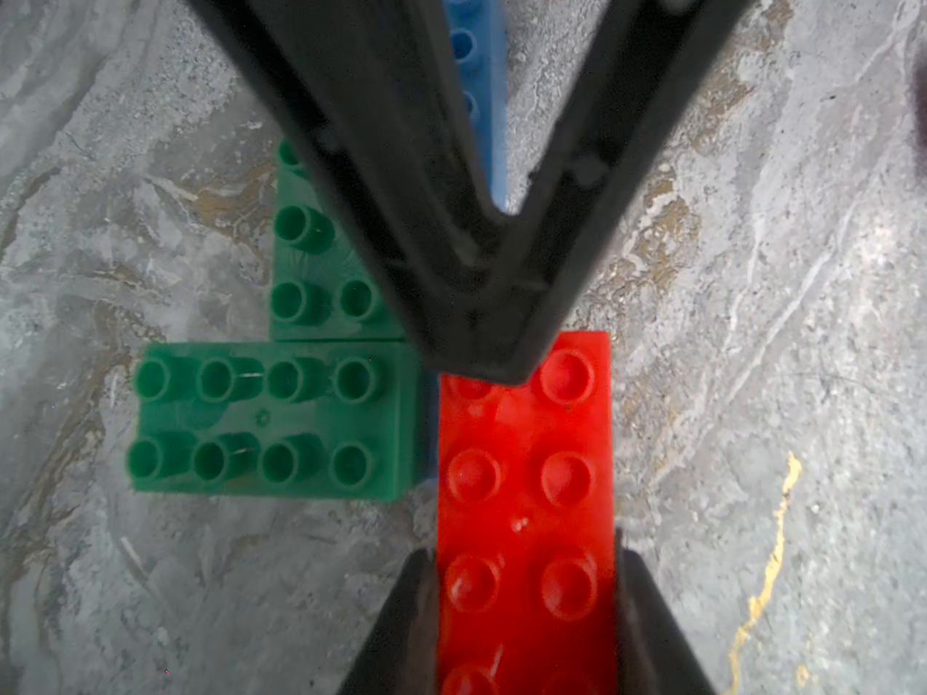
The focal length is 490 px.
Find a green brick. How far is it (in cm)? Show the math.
Pixel: (281, 421)
Opposite edges: (140, 412), (423, 422)
Apparent size = √((423 - 140)² + (422 - 412)²) = 283 px
Physical size ≈ 6.8 cm
Depth = focal length × physical size / apparent size = 490 × 6.8 / 283 = 11.8 cm
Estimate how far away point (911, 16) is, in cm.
13.5
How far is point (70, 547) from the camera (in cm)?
15.4
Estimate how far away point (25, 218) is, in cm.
17.0
